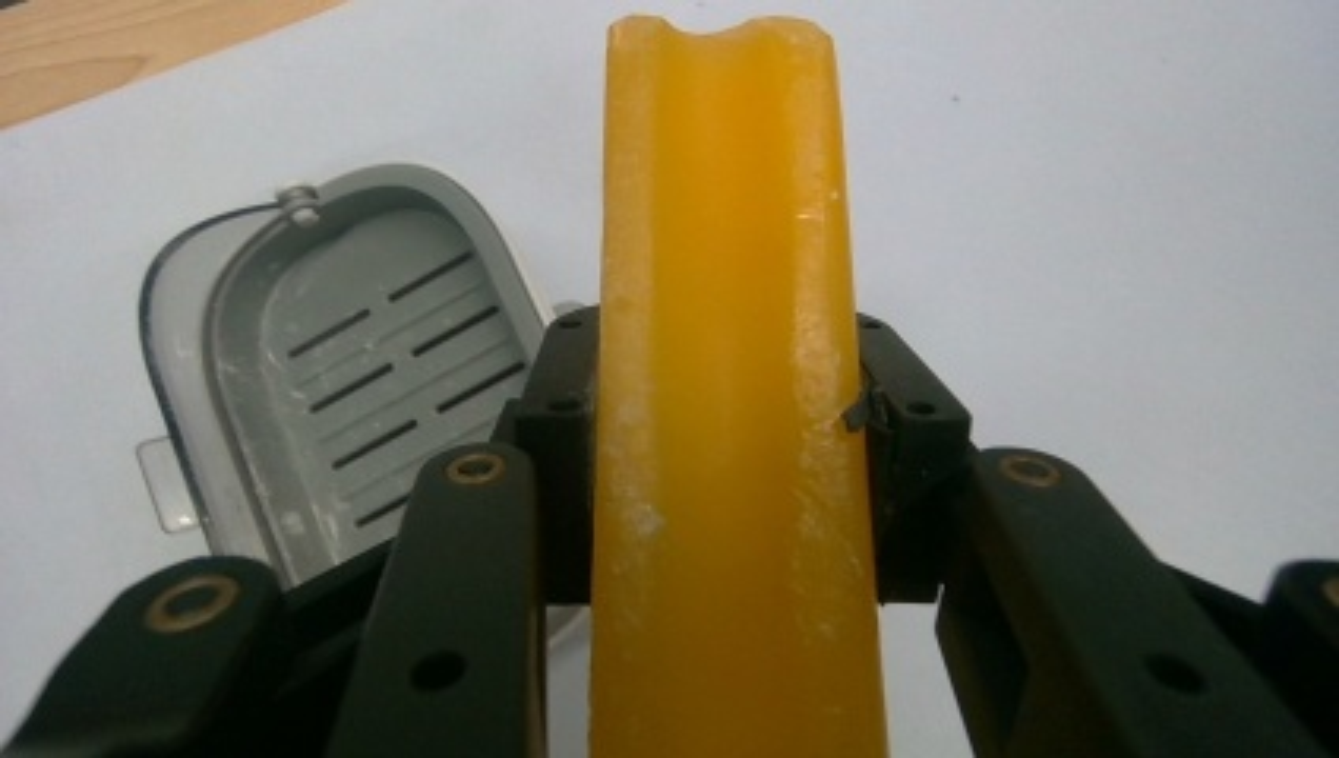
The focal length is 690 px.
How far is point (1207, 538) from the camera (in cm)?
22.5
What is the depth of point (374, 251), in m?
0.18
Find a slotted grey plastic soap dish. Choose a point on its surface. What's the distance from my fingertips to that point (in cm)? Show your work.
Where the fingertips would meet: at (700, 349), depth ~ 10.8 cm
Slotted grey plastic soap dish: at (345, 314), depth ~ 17.8 cm
Forward = object depth - fingertip depth = 17.8 - 10.8 = 7.0 cm
Right of the fingertips ~ -8.9 cm
Down from the fingertips ~ -1.2 cm
Total distance = sqrt(forward**2 + right**2 + down**2) = sqrt(7.0**2 + (-8.9)**2 + (-1.2)**2) = 11.4 cm
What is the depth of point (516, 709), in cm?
4.8
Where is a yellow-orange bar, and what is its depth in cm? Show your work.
Location: (731, 604)
Edges: (598, 388), (857, 388)
Size in the image = 857 - 598 = 259 px
Actual size ~ 3.1 cm
Depth = focal length * actual size / size in the image = 690 * 3.1 / 259 = 8.3 cm
